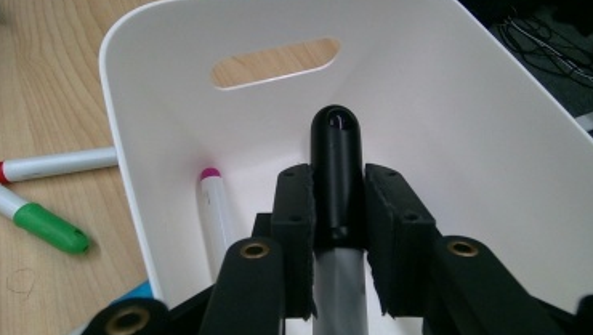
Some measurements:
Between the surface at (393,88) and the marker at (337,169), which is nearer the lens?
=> the marker at (337,169)
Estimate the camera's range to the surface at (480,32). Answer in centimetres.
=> 17.8 centimetres
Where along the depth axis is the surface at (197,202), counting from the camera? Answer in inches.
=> 9.8 inches
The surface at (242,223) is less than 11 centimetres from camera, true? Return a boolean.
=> false
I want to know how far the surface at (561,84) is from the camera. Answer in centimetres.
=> 144.9 centimetres
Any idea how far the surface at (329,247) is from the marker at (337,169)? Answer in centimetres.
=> 2.3 centimetres
